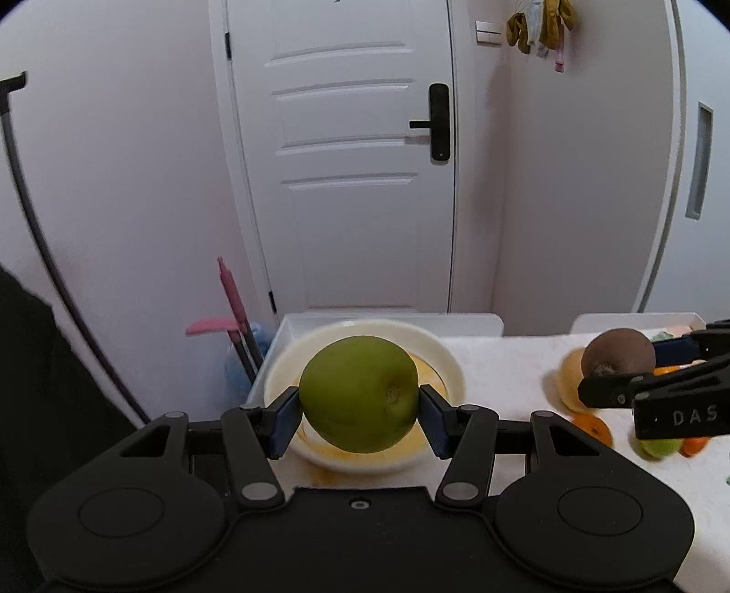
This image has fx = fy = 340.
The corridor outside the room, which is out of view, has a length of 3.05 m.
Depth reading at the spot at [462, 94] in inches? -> approximately 36.2 in
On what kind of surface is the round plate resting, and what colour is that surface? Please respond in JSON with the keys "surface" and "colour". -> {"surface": "table", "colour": "white"}
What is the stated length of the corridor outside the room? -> 3.05 m
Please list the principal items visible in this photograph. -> Gripper, green fruit, plate, other fruits, table, door
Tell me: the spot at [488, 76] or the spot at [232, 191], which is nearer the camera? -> the spot at [488, 76]
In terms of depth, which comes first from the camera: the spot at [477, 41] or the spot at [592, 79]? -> the spot at [592, 79]
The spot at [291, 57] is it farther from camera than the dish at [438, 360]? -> yes
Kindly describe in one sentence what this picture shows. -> A black two-jaw gripper holds a round green fruit in front of a plate on a white table, with other fruits to the right and a closed white door in the background.
